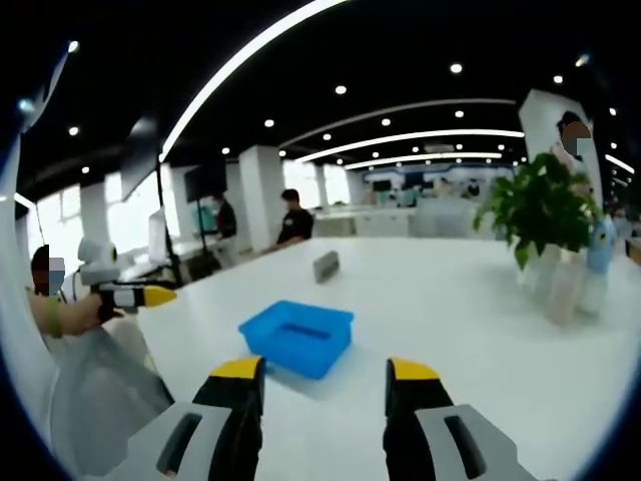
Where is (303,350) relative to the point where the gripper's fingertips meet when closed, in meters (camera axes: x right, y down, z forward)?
(-0.038, 0.101, 0.208)

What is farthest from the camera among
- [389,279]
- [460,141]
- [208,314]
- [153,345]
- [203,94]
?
[460,141]

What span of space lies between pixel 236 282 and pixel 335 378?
0.579 m

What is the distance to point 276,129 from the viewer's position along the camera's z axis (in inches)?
134.17

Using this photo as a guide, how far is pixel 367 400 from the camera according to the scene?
218mm

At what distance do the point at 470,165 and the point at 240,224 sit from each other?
18.258 ft

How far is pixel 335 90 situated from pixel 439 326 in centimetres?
310.8

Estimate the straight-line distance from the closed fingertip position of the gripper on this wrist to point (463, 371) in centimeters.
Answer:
23.9

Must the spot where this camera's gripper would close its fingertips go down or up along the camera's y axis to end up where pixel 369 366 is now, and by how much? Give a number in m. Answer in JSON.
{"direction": "down", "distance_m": 0.106}

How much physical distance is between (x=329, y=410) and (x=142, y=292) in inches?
11.91

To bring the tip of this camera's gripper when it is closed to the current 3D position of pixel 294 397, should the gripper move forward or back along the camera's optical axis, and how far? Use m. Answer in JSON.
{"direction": "forward", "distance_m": 0.111}

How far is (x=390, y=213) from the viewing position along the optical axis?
2662 millimetres

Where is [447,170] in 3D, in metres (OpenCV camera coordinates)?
(2.994, -2.026, 4.243)

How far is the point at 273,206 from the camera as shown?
4.085 meters

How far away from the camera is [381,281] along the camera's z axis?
1.927ft

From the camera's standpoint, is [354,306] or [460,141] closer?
[354,306]

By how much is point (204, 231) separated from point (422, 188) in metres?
4.817

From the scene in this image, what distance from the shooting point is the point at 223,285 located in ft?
2.323

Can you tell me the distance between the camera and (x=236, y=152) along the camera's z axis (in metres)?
3.967

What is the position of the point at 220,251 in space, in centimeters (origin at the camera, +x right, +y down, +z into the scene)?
(-123.7, -3.8, 233.9)

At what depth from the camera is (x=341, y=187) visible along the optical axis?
570.8 centimetres

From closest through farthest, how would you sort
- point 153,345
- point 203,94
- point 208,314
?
point 153,345, point 208,314, point 203,94

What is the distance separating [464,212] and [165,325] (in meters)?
1.923

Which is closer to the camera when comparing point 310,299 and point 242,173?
point 310,299

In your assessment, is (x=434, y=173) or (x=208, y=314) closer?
(x=208, y=314)

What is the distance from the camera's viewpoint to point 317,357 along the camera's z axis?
252 millimetres

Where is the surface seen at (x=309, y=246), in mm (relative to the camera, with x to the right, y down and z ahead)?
(-78, -46, 1187)
